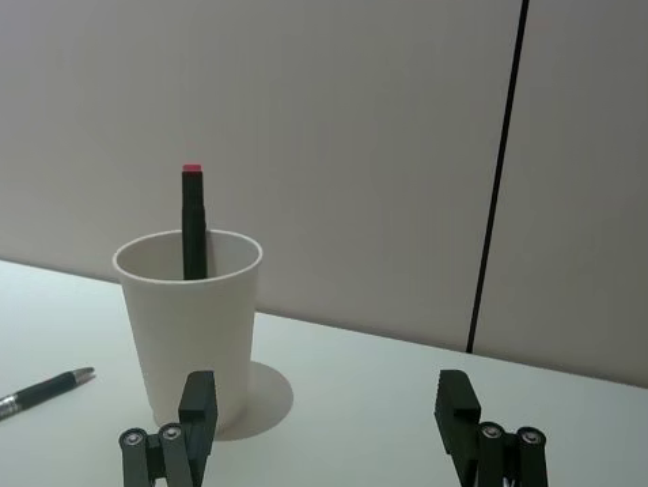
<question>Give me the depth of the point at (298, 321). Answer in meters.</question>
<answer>The camera is 0.474 m from the point at (298, 321).</answer>
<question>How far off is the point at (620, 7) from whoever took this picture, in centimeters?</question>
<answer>33.6 cm.</answer>
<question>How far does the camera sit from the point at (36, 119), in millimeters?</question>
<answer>Depth: 506 mm.</answer>
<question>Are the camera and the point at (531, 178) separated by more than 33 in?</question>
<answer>No.</answer>
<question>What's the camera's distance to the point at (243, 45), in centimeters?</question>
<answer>Close to 41.8 cm.</answer>
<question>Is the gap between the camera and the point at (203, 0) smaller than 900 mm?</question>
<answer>Yes.</answer>
